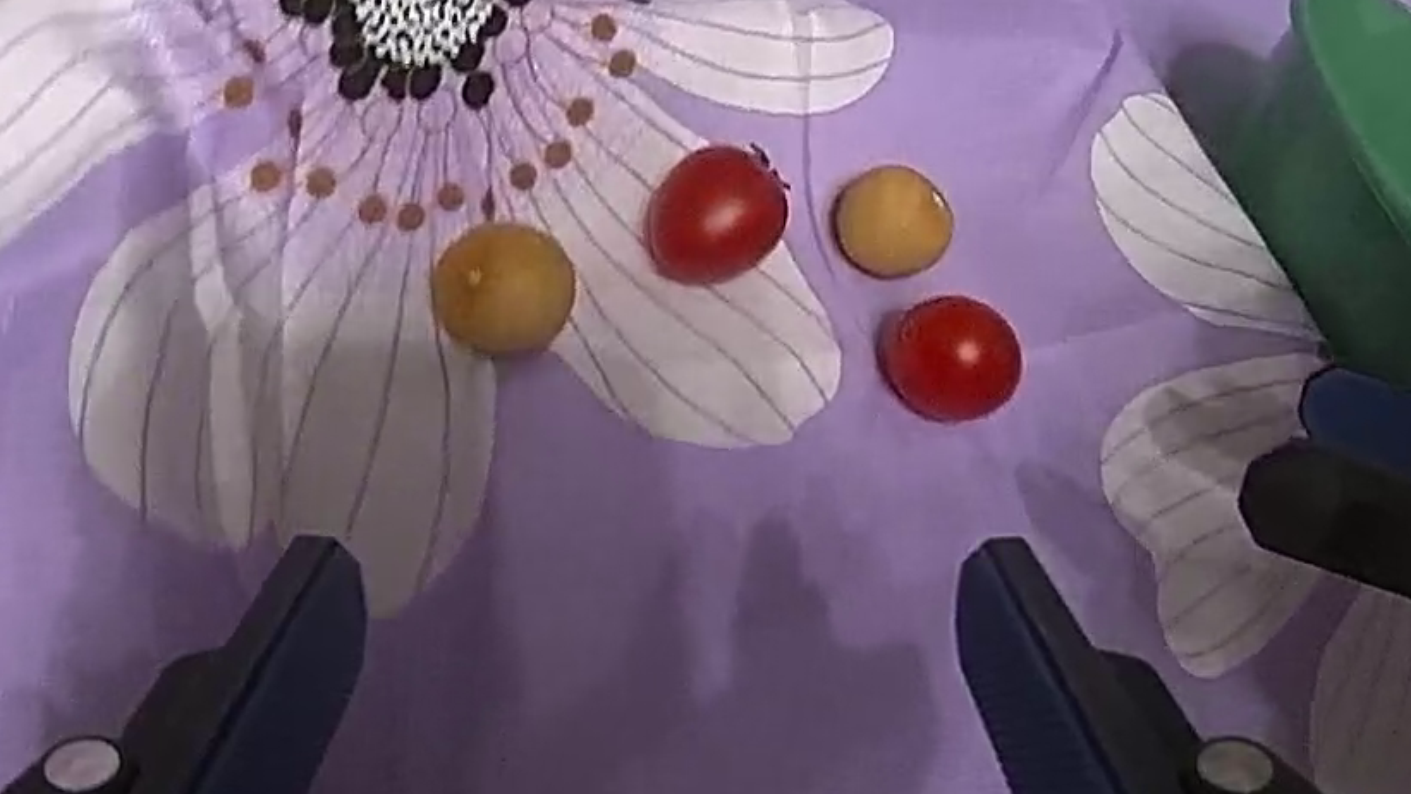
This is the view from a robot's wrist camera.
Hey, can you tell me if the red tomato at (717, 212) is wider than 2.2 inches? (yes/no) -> no
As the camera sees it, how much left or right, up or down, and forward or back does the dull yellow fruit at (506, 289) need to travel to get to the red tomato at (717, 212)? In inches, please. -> right 1.5 inches, up 0.6 inches and forward 1.2 inches
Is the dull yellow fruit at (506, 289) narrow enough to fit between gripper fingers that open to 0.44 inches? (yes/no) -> no
